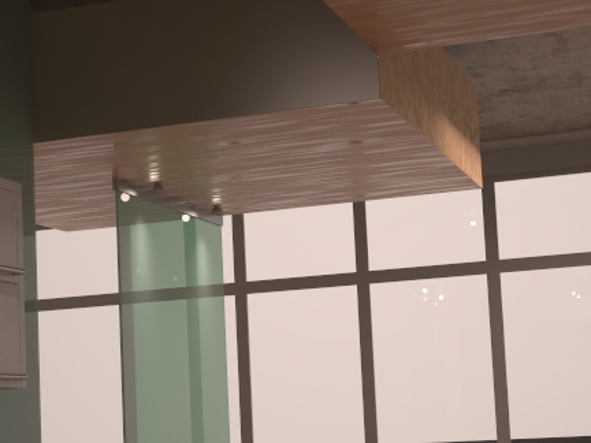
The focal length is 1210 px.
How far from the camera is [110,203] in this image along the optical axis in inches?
266

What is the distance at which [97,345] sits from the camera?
10.0 meters

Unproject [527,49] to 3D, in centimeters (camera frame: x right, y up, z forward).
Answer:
(132, 97, 689)

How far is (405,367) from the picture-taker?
9121 millimetres

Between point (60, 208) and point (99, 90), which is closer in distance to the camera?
point (99, 90)

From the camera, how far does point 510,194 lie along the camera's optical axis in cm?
904

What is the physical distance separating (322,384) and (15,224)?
17.1 ft

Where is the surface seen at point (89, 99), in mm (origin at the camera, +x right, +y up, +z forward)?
(-878, 519, 5254)

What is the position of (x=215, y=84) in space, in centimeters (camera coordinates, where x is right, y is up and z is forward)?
(-33, 57, 506)

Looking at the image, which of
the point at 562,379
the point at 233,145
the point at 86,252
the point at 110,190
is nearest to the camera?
the point at 233,145

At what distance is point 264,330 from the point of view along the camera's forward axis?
955 cm

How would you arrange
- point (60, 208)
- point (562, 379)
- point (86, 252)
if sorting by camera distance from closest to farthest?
1. point (60, 208)
2. point (562, 379)
3. point (86, 252)

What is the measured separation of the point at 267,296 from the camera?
958 cm

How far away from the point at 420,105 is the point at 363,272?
13.0ft

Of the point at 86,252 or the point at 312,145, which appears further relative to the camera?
the point at 86,252

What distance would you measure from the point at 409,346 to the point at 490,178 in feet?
4.64

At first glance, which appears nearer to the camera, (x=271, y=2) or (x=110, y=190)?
(x=271, y=2)

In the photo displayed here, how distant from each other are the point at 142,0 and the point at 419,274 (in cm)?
446

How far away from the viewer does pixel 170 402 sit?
6.39 metres

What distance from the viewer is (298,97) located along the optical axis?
4.93 m

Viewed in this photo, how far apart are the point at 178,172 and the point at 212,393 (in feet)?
4.97

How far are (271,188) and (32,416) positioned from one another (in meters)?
2.03

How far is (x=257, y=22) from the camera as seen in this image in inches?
198
